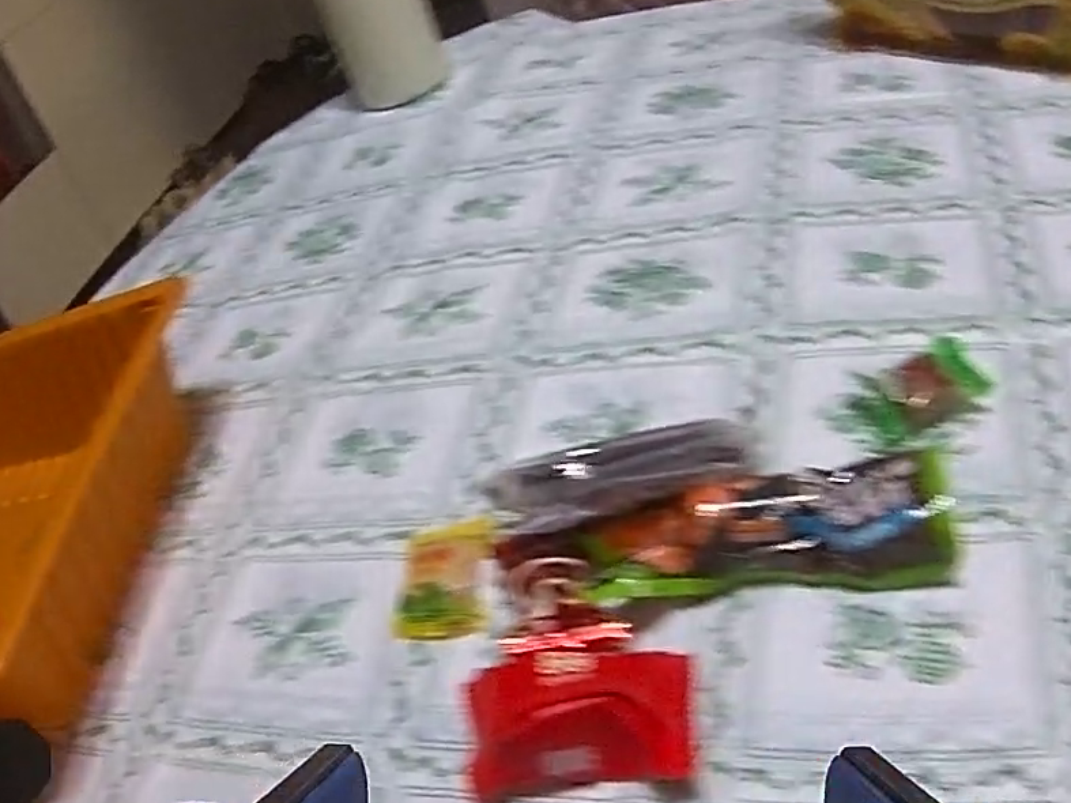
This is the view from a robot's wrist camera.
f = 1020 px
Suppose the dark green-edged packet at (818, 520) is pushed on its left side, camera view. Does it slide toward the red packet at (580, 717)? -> no
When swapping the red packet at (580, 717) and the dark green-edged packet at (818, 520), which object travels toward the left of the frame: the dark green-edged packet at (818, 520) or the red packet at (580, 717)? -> the dark green-edged packet
